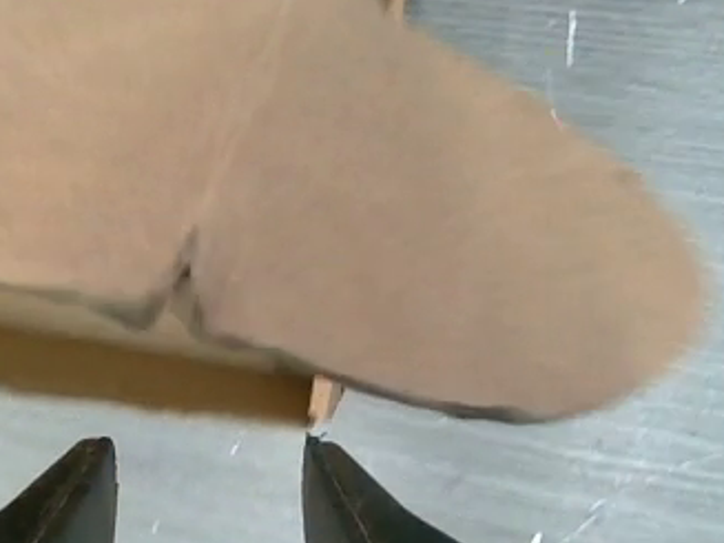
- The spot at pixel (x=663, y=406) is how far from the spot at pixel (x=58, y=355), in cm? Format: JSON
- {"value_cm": 20.5}
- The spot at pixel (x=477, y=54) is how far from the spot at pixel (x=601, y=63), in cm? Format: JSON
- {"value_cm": 3.9}
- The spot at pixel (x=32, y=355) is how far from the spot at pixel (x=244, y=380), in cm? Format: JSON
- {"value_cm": 7.4}
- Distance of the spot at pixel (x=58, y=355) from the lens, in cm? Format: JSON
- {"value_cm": 28.6}
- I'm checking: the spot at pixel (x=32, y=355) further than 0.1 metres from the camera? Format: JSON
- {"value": true}
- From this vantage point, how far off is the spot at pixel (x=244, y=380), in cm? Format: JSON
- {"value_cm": 28.2}
